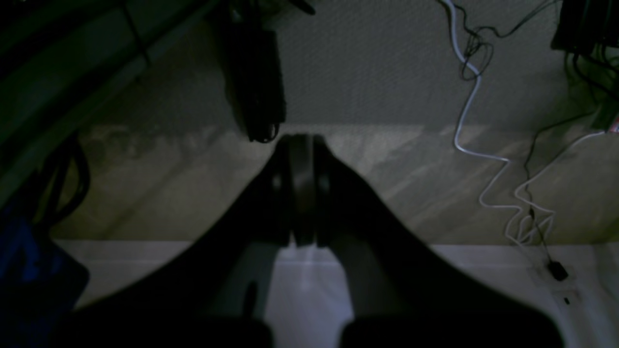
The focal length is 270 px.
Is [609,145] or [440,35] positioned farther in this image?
[609,145]

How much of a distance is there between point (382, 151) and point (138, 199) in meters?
0.854

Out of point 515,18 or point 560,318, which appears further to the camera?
point 560,318

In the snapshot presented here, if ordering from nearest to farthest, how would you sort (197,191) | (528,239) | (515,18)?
1. (515,18)
2. (197,191)
3. (528,239)

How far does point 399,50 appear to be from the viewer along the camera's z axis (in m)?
0.602

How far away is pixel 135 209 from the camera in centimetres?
97.3

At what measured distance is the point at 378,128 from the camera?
74.2cm

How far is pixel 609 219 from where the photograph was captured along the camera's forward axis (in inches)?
42.23

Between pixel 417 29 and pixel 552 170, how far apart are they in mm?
711

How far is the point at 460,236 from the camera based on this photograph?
112.1 centimetres

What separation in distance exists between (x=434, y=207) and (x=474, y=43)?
573 mm

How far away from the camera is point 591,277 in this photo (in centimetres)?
112.4

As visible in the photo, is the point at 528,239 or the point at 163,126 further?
the point at 528,239

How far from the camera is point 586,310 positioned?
3.484 feet

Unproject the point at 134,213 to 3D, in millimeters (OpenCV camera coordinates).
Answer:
(-656, 145, 985)

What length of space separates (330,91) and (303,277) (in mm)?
723

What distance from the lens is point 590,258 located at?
3.822ft

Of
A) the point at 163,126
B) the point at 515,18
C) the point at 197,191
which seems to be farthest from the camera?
the point at 197,191

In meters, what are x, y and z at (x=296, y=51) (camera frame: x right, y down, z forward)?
(-0.030, -0.278, 0.596)

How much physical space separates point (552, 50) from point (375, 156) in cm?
47.5

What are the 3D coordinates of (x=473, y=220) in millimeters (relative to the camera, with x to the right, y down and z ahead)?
(641, 179, 1037)

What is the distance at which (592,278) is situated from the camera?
1124 millimetres

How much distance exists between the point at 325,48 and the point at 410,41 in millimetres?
189
